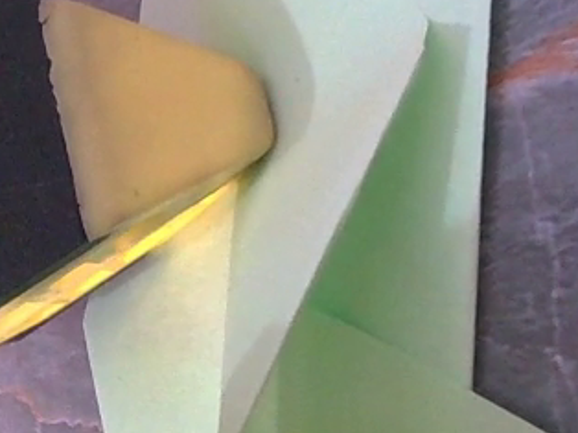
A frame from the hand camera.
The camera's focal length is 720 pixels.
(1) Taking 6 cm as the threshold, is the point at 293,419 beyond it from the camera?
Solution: yep
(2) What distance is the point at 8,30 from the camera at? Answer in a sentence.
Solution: The point at 8,30 has a depth from the camera of 9.9 cm.
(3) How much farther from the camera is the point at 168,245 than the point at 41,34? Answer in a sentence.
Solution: The front-to-back separation from the point at 41,34 back to the point at 168,245 is 3.6 cm.
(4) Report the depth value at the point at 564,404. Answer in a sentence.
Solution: From the lens, the point at 564,404 is about 8.1 cm away.
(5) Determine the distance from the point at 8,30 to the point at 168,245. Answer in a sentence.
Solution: Going straight from the point at 8,30 to the point at 168,245 covers 5.1 cm.
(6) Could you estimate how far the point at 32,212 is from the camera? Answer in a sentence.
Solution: Relative to the camera, the point at 32,212 sits at a depth of 9.7 cm.
